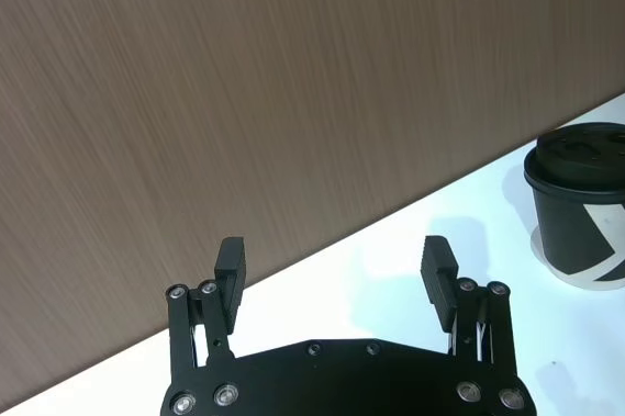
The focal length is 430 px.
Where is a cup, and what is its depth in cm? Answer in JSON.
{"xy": [596, 176], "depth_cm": 27.6}
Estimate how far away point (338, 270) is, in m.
0.42
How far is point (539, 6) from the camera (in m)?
0.50
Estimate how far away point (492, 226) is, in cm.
42.2
